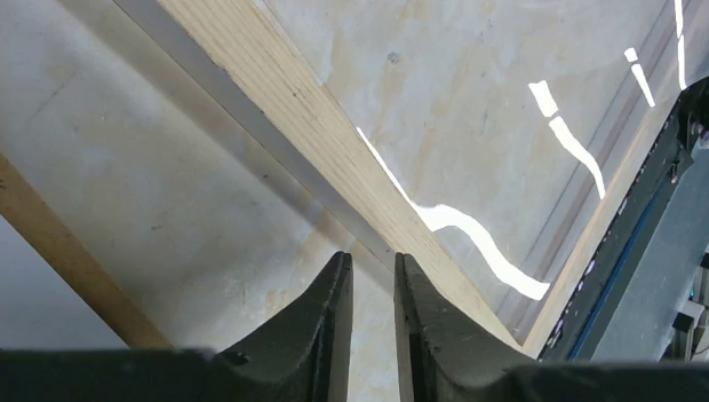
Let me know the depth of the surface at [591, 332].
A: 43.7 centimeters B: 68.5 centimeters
A
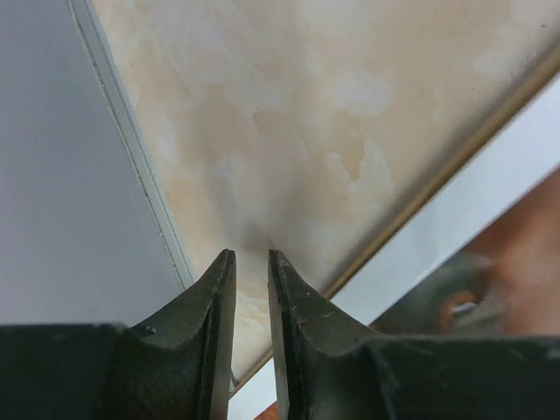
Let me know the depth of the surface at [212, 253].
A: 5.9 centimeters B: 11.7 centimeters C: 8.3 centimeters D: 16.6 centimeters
D
